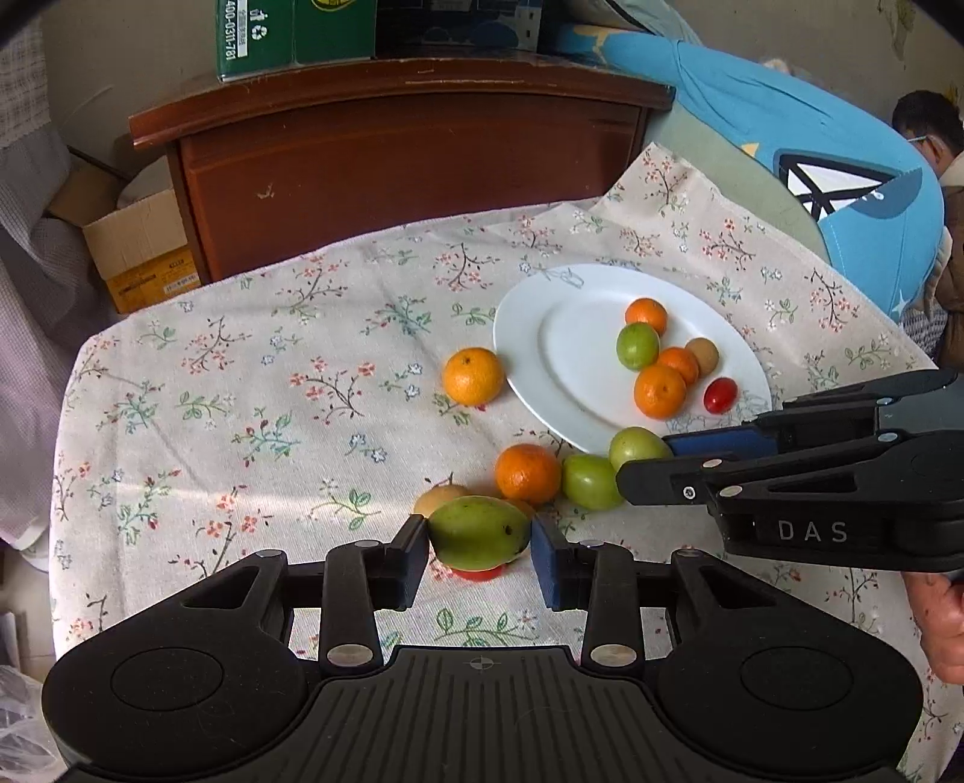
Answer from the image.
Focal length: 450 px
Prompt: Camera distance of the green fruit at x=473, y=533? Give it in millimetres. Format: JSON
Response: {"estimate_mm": 140}

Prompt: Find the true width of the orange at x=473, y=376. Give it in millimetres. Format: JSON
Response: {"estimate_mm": 34}

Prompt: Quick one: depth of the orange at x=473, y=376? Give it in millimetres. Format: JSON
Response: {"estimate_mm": 247}

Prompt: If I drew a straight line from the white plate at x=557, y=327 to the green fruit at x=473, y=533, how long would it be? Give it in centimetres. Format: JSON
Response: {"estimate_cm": 20.4}

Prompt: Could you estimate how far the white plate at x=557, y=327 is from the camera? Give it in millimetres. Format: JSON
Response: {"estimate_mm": 309}

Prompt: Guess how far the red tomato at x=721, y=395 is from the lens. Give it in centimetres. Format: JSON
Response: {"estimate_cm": 26.3}

